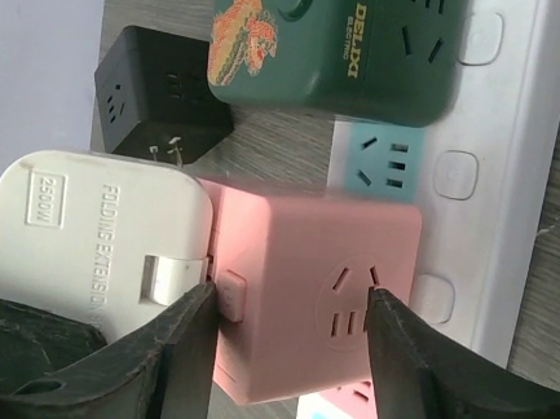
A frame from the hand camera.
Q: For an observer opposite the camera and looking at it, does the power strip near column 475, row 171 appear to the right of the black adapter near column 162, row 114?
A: no
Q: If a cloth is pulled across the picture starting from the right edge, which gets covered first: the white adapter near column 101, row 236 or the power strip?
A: the power strip
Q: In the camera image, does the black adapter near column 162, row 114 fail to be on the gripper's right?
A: yes
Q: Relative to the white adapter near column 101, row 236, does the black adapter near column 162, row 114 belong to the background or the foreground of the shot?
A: the background
